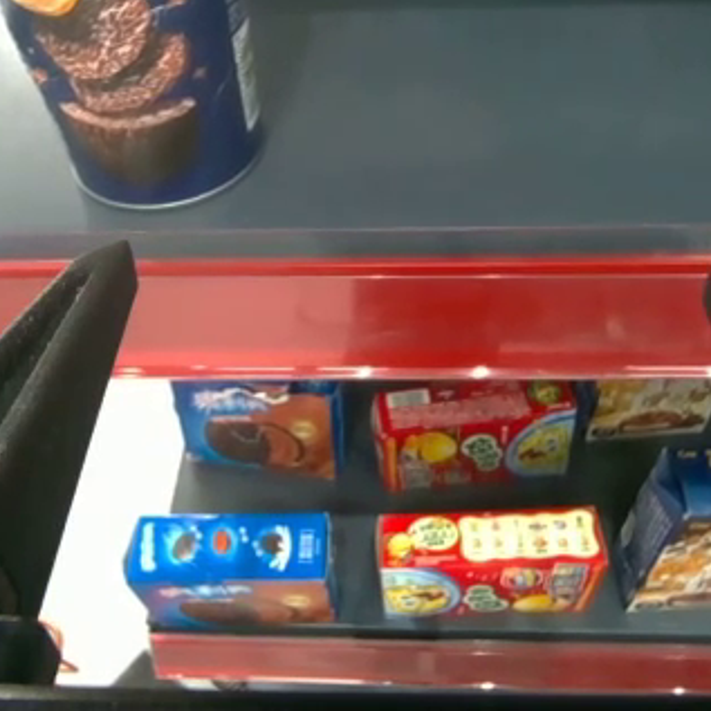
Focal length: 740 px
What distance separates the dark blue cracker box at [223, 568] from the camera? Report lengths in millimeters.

476

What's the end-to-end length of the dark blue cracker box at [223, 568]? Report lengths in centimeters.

13.6

